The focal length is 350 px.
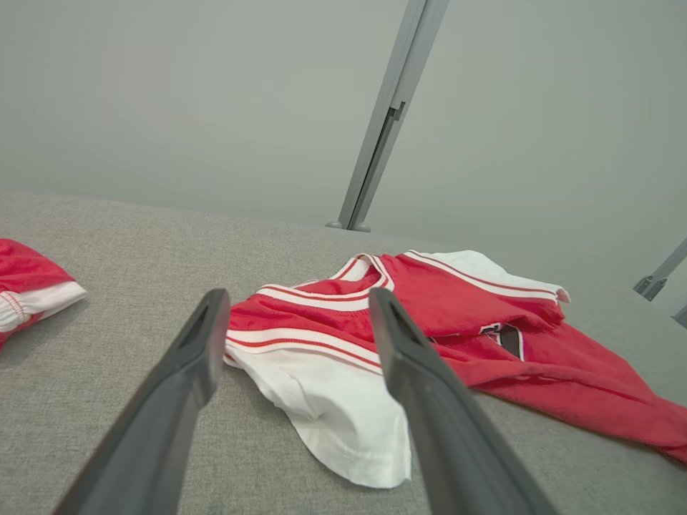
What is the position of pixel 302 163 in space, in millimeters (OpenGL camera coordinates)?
(-82, 184, -695)

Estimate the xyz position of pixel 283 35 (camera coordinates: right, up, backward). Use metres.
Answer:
(-0.096, 0.356, -0.565)

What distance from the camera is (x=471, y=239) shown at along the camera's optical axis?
0.926 meters

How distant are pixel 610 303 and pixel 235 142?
0.652 metres

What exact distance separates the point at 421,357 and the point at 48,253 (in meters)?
0.334

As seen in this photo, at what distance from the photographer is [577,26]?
68.7 centimetres

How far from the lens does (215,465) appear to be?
18.0cm

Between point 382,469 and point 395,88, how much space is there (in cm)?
64.5

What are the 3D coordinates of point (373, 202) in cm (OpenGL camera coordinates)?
(6.6, 12.2, -79.8)

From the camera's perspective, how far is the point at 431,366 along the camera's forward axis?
0.251 feet

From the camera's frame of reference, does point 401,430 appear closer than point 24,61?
Yes

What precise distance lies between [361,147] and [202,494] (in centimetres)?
64.8

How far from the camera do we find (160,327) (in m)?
0.241

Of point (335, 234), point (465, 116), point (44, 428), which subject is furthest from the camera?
point (465, 116)

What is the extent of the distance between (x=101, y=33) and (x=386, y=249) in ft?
1.738

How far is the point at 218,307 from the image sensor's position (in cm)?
9.1

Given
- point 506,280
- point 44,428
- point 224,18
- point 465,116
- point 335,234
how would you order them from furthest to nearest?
point 465,116
point 224,18
point 335,234
point 506,280
point 44,428

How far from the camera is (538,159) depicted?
83.7 centimetres

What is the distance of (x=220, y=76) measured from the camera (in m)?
0.571

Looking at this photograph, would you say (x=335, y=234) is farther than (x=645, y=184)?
No

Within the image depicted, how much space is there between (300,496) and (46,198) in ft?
1.354

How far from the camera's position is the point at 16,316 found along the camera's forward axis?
0.177 meters

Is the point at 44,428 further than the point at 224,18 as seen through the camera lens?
No
